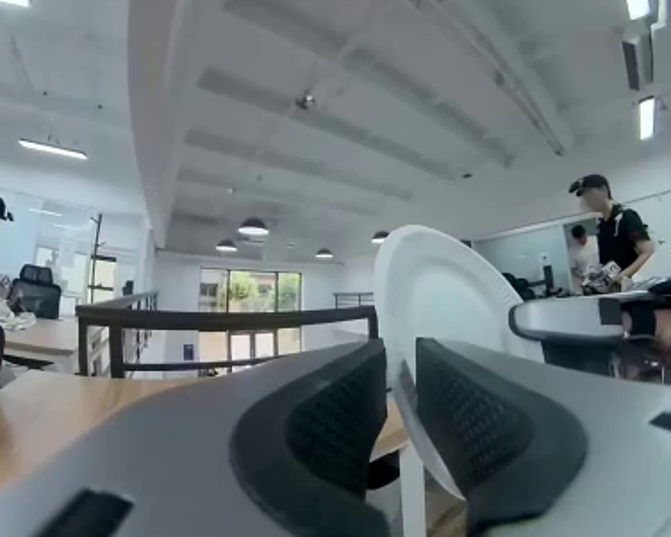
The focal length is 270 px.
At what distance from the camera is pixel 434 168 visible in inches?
204.22

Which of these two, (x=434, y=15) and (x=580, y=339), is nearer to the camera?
(x=580, y=339)

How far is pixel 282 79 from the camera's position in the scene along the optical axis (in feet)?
9.85

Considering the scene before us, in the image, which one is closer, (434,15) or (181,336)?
(434,15)

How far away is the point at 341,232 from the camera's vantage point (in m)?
7.98

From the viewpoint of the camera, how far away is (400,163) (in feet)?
16.20

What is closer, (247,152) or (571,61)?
(571,61)

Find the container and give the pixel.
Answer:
(439, 291)

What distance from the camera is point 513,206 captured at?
4.68 metres

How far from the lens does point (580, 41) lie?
141.1 cm

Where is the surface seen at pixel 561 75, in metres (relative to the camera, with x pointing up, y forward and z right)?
(2.269, 1.982, 2.693)

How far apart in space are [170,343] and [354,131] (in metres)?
7.07

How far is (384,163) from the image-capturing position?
5.07 meters

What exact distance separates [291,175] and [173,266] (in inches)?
168.98

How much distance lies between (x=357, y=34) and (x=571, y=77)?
2.76 meters

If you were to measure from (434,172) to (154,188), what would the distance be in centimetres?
498.7

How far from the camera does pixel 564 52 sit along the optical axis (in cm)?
163.4

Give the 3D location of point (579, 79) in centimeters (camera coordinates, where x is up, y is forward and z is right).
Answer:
(226.4, 193.3, 298.6)
